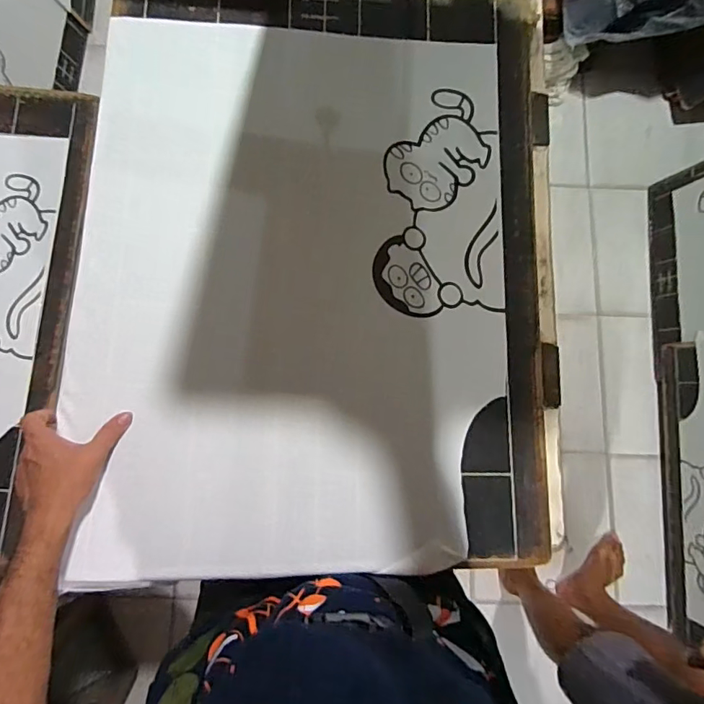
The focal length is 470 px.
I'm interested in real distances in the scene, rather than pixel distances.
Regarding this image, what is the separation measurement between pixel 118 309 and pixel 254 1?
0.471 m

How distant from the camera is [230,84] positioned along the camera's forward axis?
59.8 cm

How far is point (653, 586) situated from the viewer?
58.15 inches

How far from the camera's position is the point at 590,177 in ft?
4.983

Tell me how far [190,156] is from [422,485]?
51.8 cm

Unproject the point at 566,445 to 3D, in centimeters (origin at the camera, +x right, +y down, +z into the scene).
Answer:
(62.0, 26.6, 150.0)

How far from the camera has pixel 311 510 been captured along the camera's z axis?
0.571 meters

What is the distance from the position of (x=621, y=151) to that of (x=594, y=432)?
86.1cm

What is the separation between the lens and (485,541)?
62.2 cm

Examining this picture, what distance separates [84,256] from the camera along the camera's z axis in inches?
21.17

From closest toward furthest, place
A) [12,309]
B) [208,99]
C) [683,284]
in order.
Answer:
1. [208,99]
2. [12,309]
3. [683,284]

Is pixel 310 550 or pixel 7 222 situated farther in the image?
pixel 7 222

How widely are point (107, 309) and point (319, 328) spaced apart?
0.853 feet

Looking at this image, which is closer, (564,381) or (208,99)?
(208,99)

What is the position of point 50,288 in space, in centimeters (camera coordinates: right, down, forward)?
(-51.5, -10.9, 74.4)

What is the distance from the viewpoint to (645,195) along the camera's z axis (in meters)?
1.500

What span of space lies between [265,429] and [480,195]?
428mm

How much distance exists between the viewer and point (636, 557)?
1.478m

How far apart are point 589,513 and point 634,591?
0.229m

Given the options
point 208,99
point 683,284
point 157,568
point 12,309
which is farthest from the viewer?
point 683,284

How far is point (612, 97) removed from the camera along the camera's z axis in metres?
1.553

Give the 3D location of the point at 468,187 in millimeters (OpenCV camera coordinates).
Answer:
(157, -229, 655)
